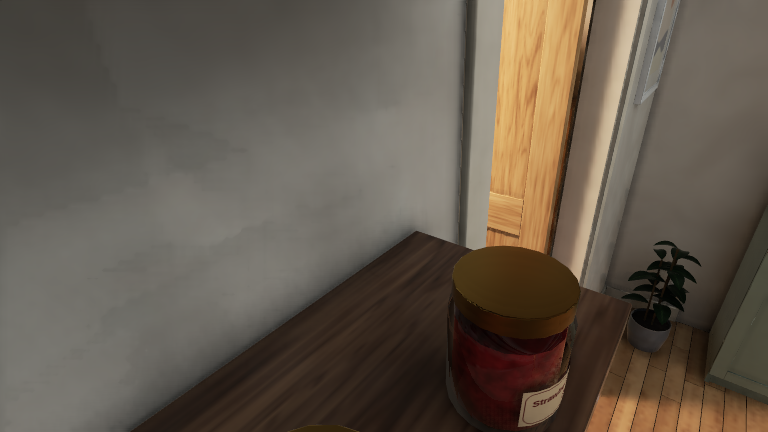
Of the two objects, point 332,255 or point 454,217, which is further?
point 454,217

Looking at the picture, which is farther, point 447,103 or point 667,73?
point 667,73

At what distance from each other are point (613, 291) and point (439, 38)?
2557mm

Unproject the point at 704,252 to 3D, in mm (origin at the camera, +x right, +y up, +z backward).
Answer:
(1727, -197, -2033)

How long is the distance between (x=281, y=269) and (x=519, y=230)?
144.3 centimetres

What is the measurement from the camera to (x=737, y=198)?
185.6 centimetres

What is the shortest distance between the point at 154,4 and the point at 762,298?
226.3 cm

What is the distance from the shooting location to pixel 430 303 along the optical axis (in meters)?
0.337

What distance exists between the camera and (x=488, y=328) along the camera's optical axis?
19.2 centimetres

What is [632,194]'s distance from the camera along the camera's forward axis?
7.049 feet

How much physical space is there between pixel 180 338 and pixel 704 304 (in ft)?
8.965

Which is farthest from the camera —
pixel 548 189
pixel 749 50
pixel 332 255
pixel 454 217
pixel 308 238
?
pixel 749 50

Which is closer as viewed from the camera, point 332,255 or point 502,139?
point 332,255

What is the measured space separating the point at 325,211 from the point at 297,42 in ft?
0.449

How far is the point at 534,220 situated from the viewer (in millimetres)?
1534

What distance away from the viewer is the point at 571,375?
262mm

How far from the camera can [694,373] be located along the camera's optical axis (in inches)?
76.23

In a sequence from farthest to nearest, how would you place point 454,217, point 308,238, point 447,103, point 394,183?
point 454,217 → point 447,103 → point 394,183 → point 308,238

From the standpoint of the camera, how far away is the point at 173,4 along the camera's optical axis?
20.6 centimetres

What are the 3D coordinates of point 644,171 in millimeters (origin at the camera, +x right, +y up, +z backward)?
(1428, 244, -2067)

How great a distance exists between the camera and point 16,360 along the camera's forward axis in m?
0.193

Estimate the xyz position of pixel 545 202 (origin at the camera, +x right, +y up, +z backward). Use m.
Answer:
(0.632, 0.053, -1.475)

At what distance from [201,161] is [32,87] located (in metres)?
0.084
